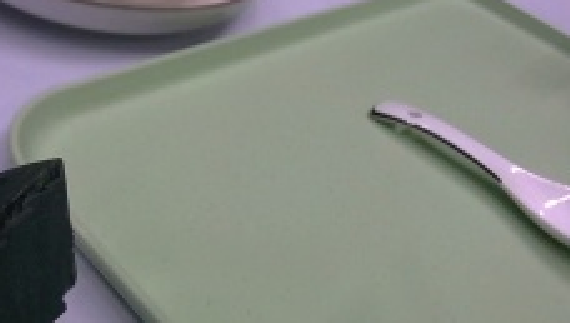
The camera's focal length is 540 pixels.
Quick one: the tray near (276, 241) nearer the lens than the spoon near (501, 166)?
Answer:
Yes.
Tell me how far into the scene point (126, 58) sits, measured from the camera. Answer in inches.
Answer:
9.9
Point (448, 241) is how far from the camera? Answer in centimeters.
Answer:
21.4
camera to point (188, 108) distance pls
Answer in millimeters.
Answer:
231
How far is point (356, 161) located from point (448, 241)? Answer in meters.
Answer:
0.051
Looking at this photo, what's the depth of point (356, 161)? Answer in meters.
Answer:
0.236
